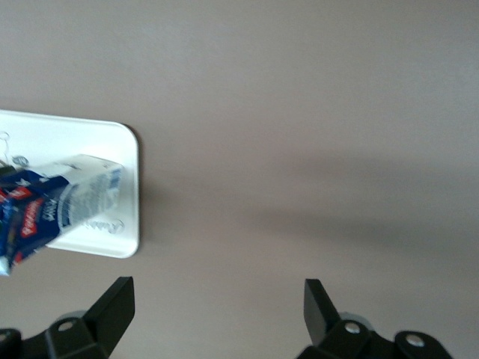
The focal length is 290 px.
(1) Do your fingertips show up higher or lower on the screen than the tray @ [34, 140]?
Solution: The fingertips are lower in the frame.
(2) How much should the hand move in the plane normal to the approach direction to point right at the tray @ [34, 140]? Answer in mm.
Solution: It's 309 mm to the left and 89 mm up in the gripper's frame.
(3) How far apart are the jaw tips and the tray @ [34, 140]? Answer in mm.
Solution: 438 mm in a straight line.
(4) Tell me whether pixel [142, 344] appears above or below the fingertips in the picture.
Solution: Pixel [142, 344] appears below the fingertips in the picture.
